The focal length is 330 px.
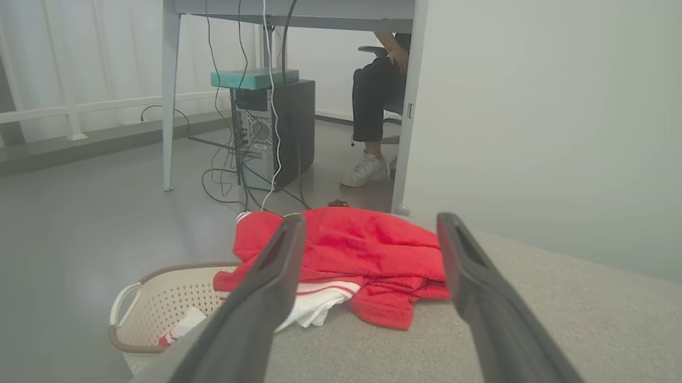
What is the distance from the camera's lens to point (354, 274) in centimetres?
33.0

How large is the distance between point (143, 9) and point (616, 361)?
274.1cm

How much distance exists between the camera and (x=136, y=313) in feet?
2.188

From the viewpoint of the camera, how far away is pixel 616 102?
0.569m

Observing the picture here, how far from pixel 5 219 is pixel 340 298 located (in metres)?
1.680

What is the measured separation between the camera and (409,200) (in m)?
0.873

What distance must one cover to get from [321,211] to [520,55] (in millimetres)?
529

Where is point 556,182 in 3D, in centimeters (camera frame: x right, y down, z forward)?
(46.1, -1.9, 66.6)

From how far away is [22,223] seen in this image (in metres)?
1.338

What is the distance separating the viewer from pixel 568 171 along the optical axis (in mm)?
647

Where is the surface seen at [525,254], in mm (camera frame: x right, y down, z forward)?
(251, 85, 425)

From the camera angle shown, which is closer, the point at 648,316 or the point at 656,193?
the point at 648,316

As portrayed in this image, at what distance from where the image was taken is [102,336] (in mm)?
823

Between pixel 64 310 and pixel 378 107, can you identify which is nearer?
pixel 64 310

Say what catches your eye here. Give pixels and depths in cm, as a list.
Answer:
- garment [357, 251]: 34.6 cm

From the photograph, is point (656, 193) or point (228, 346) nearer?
point (228, 346)

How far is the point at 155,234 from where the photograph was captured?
1.272 m

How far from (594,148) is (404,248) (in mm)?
534
